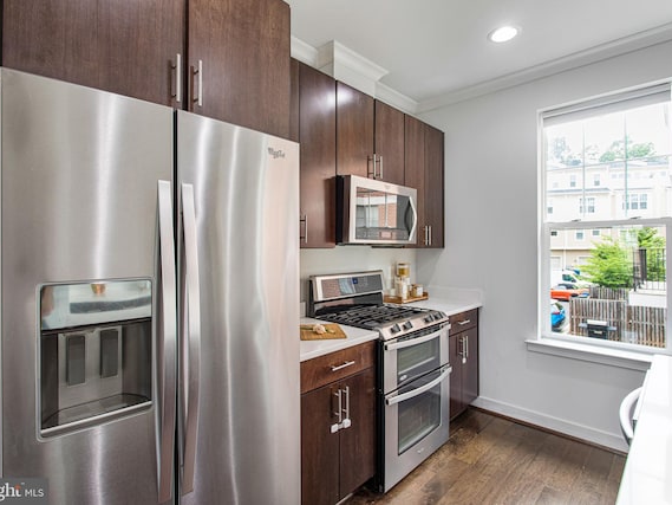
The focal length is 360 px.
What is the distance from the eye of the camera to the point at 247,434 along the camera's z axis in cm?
128

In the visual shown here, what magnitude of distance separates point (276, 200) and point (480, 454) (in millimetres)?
2139

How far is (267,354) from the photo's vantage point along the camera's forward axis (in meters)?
1.35

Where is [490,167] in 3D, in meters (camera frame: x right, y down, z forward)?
(1.27, -0.69, 2.94)

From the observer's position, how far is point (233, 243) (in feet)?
4.08

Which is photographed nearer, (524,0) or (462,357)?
(524,0)

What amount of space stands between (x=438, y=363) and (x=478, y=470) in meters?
0.65

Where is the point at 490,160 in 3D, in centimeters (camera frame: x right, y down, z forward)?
(127, -75, 295)

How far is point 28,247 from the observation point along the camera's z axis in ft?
2.88

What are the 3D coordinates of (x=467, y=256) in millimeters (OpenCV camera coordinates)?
(1129, 31, 3097)

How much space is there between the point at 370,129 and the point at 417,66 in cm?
69

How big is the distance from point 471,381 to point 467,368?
6.3 inches

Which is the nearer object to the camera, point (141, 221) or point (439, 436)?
point (141, 221)

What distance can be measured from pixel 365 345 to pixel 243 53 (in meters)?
1.45

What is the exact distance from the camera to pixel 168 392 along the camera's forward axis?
1.06m

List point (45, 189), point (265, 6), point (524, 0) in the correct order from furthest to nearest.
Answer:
point (524, 0) > point (265, 6) > point (45, 189)

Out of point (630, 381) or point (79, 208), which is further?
point (630, 381)

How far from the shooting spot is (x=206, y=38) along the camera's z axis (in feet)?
4.28

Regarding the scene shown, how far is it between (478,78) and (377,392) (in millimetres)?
2466

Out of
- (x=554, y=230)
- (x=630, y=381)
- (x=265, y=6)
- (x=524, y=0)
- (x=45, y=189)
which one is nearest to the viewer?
(x=45, y=189)

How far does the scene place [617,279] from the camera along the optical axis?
248 cm

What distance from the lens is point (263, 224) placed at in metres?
1.34

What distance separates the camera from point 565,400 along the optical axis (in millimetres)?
2584
